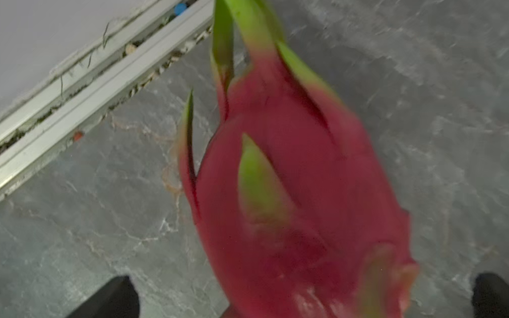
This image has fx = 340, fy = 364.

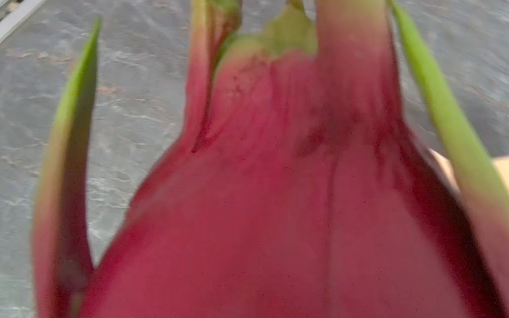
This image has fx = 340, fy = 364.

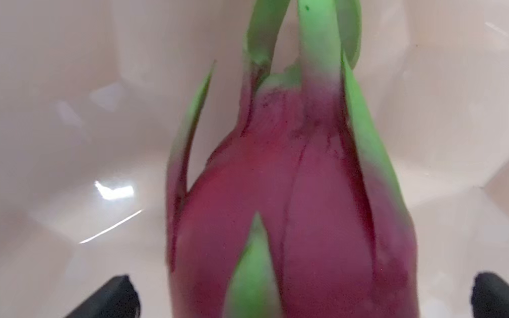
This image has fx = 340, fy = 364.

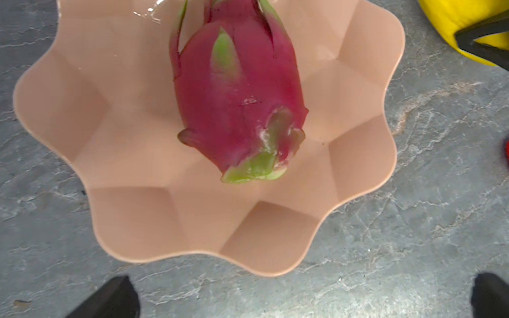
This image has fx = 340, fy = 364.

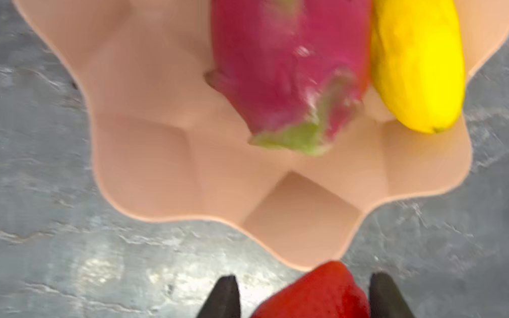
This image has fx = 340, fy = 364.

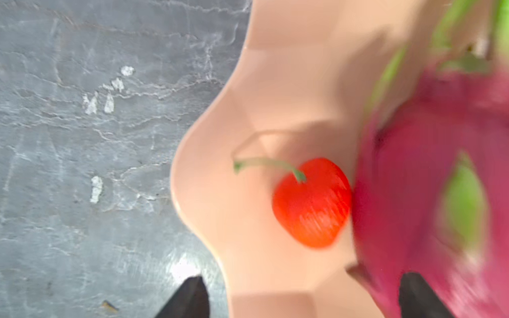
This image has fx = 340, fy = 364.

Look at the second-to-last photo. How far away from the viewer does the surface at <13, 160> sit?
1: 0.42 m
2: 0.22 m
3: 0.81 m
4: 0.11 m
2
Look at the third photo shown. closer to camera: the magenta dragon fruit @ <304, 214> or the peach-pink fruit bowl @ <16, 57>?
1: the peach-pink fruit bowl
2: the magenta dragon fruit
2
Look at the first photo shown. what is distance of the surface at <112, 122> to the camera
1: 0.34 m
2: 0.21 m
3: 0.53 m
2
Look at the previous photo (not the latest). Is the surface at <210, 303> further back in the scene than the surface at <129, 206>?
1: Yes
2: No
2
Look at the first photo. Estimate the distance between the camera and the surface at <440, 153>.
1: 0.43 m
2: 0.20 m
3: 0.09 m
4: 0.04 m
2
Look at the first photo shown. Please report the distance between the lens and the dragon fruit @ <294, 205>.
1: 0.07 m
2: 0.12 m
2
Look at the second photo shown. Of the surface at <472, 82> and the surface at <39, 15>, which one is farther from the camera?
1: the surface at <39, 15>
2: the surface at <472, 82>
2
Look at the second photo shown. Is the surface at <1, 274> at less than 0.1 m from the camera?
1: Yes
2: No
2
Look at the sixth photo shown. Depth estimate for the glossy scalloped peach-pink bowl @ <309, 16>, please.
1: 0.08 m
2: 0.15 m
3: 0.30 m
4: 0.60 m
2
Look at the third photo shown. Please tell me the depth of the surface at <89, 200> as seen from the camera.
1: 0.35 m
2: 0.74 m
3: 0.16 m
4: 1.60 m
3
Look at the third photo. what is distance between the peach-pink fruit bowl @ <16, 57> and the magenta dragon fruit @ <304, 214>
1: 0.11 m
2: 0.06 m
1
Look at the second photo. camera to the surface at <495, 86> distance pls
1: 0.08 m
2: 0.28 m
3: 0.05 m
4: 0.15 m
2
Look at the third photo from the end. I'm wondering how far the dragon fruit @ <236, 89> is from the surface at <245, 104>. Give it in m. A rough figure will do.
0.01 m.
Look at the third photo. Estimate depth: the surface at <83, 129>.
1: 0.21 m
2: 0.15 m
2
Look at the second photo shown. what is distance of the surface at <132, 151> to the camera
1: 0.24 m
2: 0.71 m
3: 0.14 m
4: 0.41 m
1
